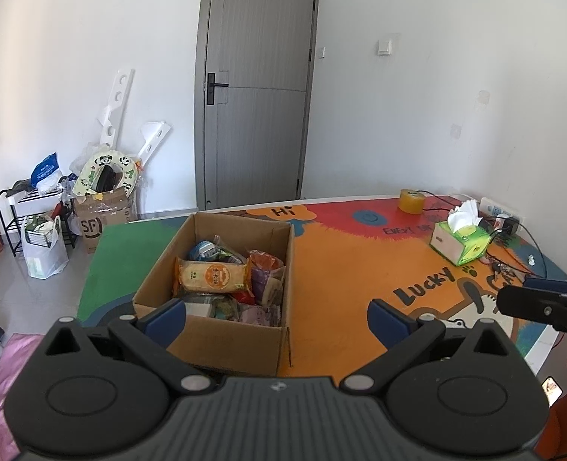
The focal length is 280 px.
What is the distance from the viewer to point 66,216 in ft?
4.908

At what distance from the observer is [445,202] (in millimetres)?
863

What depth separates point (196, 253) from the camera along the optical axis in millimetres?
369

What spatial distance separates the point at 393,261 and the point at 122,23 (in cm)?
201.0

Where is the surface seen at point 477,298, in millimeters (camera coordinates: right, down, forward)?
(367, 126, 425)

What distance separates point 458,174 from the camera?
0.947m

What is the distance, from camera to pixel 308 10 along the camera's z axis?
1619 millimetres

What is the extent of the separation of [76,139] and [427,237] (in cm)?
204.4

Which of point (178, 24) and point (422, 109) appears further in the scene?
point (178, 24)

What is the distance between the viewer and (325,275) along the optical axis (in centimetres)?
46.7

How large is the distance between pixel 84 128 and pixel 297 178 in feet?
5.608

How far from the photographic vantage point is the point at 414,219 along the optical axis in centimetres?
70.8

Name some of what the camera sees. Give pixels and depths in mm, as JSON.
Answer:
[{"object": "orange biscuit pack", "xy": [213, 278], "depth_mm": 325}, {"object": "colourful table", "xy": [337, 285], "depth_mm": 448}]

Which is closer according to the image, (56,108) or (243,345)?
(243,345)

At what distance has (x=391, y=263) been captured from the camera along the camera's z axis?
0.512 meters

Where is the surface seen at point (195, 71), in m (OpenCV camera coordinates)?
(-0.587, -1.069, 1.589)

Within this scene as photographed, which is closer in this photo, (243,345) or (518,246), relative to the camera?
(243,345)

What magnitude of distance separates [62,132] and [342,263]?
1973 mm
